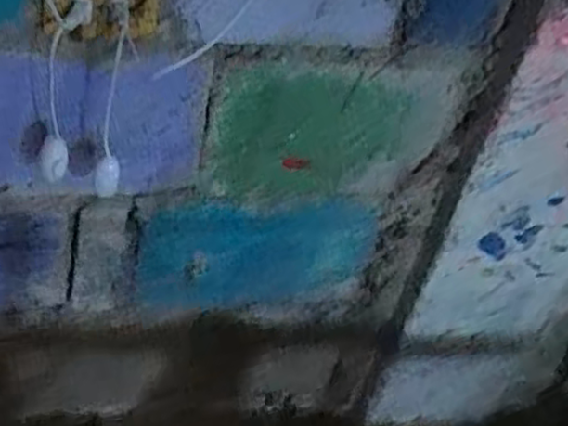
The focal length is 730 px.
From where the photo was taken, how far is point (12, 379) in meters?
1.086

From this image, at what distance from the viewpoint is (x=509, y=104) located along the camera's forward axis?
93.9 cm

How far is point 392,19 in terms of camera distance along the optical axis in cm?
91.5

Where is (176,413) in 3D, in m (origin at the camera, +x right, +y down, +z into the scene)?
(-0.184, 0.345, 1.244)

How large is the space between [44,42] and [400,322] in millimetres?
715

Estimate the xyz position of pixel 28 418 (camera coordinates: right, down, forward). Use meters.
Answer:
(-0.414, 0.334, 1.140)

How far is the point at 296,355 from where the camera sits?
1.231 meters

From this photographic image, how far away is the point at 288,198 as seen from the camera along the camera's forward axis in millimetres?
1030

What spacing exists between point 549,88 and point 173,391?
0.716 metres

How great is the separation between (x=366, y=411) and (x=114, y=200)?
62.1 centimetres

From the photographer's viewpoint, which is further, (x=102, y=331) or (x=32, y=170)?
(x=102, y=331)

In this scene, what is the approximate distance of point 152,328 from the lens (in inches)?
43.47

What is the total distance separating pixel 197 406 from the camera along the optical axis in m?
1.251

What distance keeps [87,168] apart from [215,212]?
0.198m

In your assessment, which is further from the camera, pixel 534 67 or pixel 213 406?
pixel 213 406

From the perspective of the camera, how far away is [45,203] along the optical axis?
896 millimetres

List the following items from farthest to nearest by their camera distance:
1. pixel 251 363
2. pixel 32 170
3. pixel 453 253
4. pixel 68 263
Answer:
pixel 251 363
pixel 453 253
pixel 68 263
pixel 32 170

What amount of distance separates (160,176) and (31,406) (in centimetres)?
47.9

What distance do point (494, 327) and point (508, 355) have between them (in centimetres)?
9.4

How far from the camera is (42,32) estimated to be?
0.755m

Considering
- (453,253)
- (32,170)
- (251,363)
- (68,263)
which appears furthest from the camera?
(251,363)

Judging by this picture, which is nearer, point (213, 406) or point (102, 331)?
point (102, 331)

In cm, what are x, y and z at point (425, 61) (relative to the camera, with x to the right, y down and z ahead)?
(17.1, -18.8, 96.1)
